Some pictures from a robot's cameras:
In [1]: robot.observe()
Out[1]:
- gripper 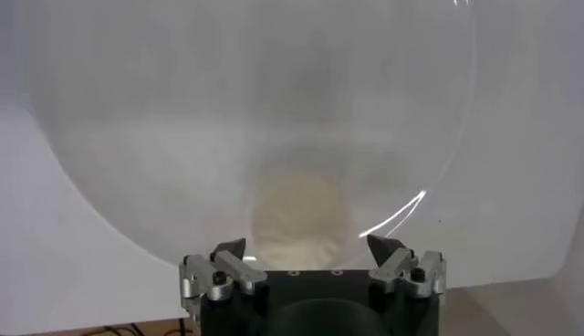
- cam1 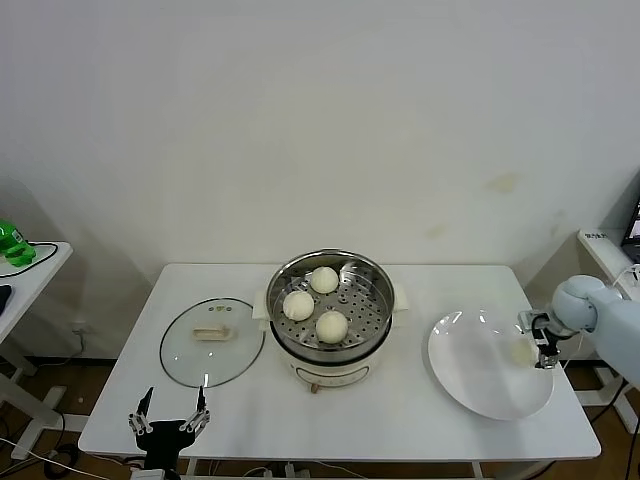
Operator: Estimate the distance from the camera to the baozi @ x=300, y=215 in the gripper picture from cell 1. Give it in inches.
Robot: 9.6
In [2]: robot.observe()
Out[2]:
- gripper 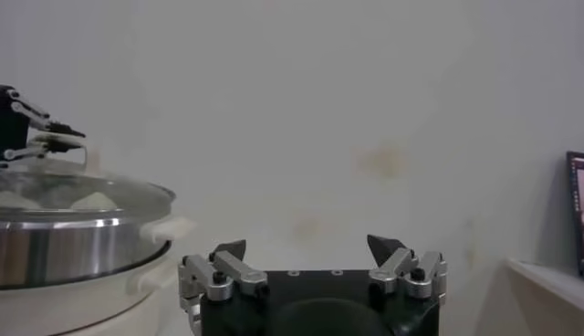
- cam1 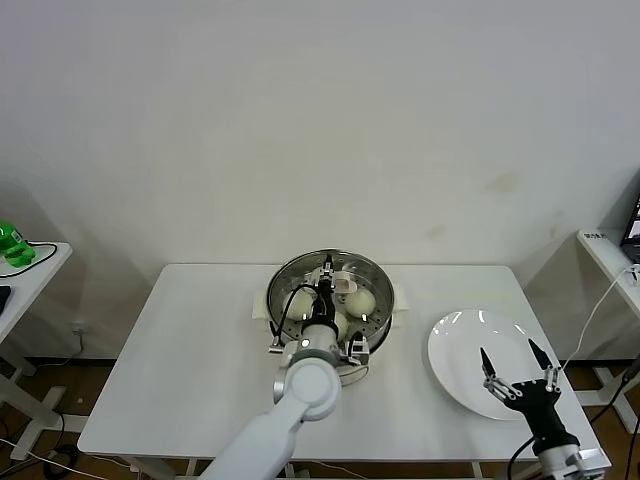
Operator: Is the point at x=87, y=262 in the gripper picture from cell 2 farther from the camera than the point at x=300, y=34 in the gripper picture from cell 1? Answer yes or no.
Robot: yes
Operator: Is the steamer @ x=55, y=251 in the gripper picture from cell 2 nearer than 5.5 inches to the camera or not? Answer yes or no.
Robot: no
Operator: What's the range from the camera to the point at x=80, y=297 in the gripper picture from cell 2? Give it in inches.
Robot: 12.2
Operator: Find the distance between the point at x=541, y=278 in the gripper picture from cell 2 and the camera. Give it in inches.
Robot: 20.7
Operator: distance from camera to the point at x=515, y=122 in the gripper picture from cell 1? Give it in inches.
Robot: 11.2
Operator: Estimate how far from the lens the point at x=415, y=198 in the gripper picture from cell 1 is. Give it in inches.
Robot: 11.1
